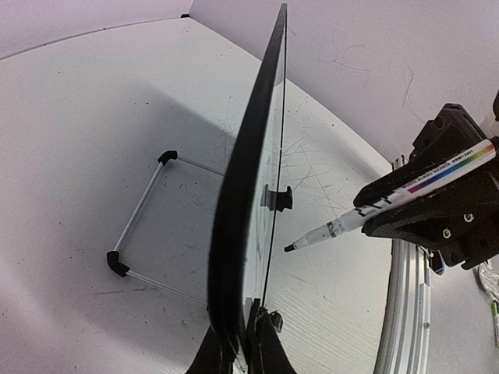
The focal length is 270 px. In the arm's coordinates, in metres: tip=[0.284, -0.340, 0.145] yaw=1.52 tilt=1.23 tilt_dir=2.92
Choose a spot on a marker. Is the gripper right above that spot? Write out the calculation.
Marker: pixel (447, 169)
Going straight down, the gripper lands at: (170, 349)
Offset right in the picture ≈ 0.080 m
Offset up in the picture ≈ 0.051 m
Picture right, in the arm's axes = (cos(yaw), sin(yaw)) = (cos(1.52), sin(1.52)) = (0.051, 0.999)
Picture up, in the arm's axes = (-sin(yaw), cos(yaw)) = (-0.999, 0.051)
Move = offset right × picture right + offset up × picture up = 0.080 × (0.051, 0.999) + 0.051 × (-0.999, 0.051) = (-0.047, 0.083) m
Goal = tip + move = (0.284, -0.340) + (-0.047, 0.083) = (0.237, -0.257) m
Distance to move = √((-0.047)² + 0.083²) = 0.095 m
Lined up (within 0.02 m)? 0.095 ≥ 0.02, so no
